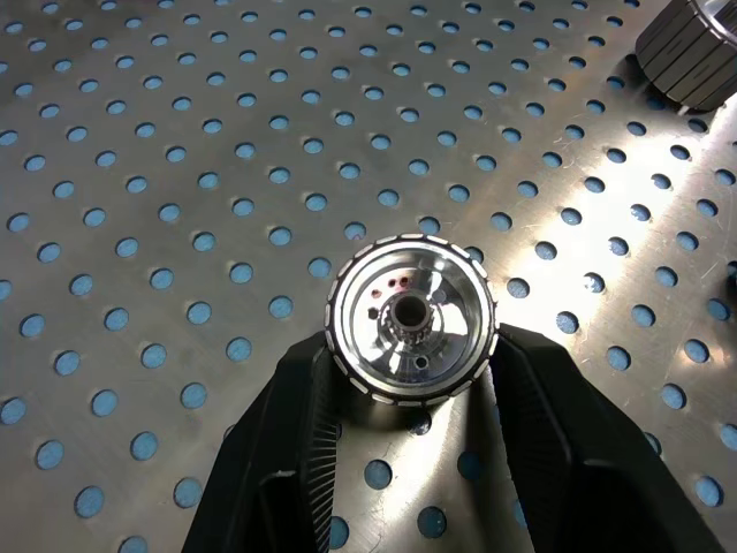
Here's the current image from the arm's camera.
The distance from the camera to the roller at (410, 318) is 4 inches.
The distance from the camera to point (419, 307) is 4 inches.
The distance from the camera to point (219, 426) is 4 inches.
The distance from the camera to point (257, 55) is 6 inches.
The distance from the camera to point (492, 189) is 5 inches.
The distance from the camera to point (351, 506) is 4 inches.
